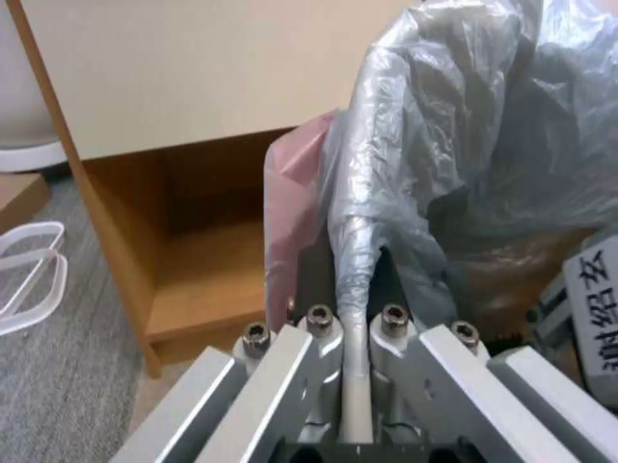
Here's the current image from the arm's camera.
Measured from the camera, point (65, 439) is 43 cm away.
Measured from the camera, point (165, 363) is 49 cm away.
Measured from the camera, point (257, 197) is 68 cm away.
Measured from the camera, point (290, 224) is 14 cm away.
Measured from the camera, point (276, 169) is 14 cm away.
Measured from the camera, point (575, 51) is 12 cm away.
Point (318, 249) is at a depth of 12 cm.
